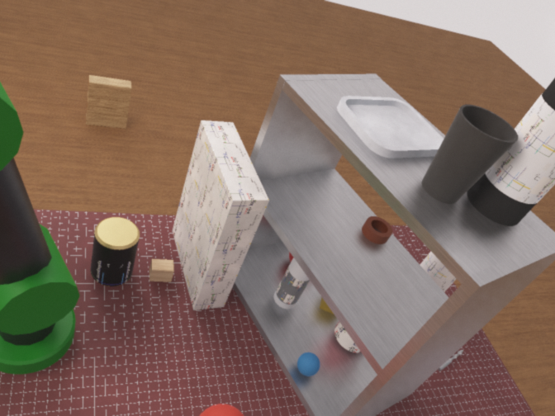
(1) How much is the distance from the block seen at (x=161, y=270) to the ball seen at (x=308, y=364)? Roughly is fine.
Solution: 311 mm
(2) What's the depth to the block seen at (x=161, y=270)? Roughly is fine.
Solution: 881 mm
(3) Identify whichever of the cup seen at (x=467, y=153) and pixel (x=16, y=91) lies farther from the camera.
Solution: pixel (x=16, y=91)
